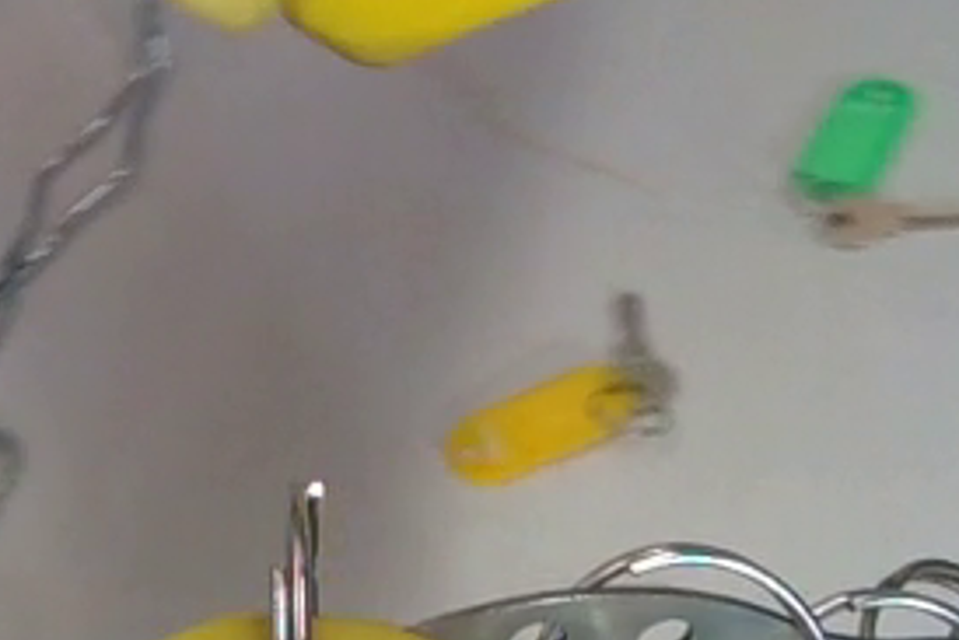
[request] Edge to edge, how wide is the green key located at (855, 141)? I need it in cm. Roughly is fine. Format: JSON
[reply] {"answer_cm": 2}
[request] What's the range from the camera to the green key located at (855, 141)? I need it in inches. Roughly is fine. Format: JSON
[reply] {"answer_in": 14}
